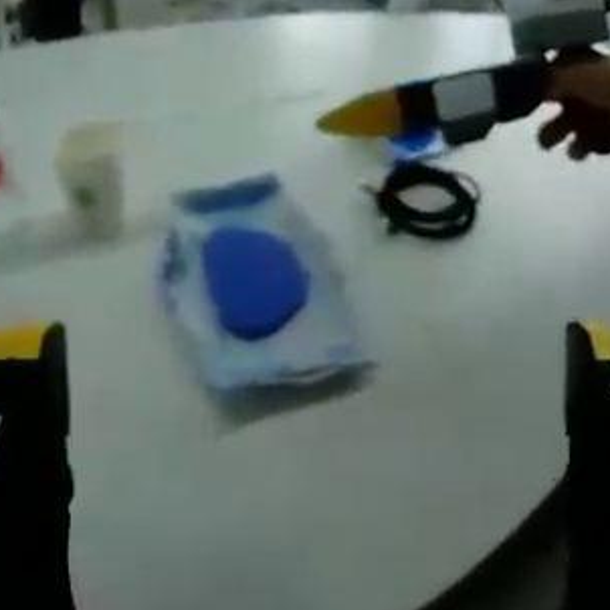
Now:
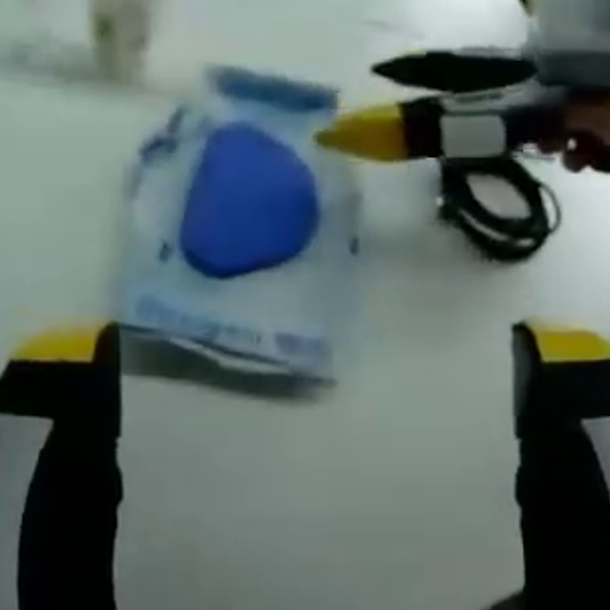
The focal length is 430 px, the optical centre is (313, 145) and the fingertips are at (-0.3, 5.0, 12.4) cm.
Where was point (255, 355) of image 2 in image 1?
[318, 368]
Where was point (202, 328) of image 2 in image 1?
[275, 368]
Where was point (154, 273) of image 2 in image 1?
[222, 352]
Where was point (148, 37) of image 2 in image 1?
[124, 189]
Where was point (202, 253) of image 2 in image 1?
[246, 325]
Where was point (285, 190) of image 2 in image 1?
[275, 260]
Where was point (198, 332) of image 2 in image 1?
[274, 371]
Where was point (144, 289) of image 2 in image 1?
[221, 364]
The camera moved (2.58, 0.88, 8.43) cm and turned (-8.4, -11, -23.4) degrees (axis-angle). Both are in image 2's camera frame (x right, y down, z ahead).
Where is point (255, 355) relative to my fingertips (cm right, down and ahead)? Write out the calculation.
Same point in image 1: (318, 368)
Lens distortion: too large to triangulate
Depth by eye: about 16.5 cm
Right of the camera: about -2.5 cm
Down from the camera: about 8.9 cm
From the fingertips = (right, down, depth) - fingertips = (-2.5, 8.9, 16.5) - (-0.3, 5.0, 12.4) = (-2.2, 3.9, 4.1) cm
Between the fingers? no
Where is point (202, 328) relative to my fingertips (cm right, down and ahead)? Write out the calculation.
Same point in image 1: (275, 368)
Lens distortion: too large to triangulate
Depth by eye: about 16.8 cm
Right of the camera: about -4.7 cm
Down from the camera: about 7.8 cm
From the fingertips = (right, down, depth) - fingertips = (-4.7, 7.8, 16.8) - (-0.3, 5.0, 12.4) = (-4.4, 2.8, 4.4) cm
Between the fingers? no
